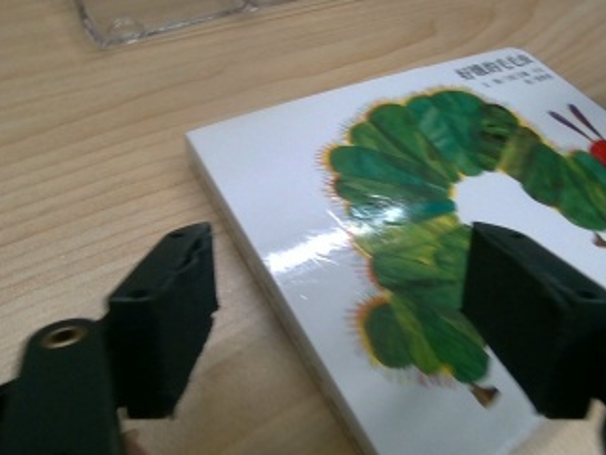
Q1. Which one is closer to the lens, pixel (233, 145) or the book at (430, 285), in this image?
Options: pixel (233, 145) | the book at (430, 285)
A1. the book at (430, 285)

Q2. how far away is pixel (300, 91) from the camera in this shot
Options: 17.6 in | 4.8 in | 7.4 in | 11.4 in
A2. 7.4 in

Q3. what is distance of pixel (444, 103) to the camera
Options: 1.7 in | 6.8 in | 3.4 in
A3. 6.8 in

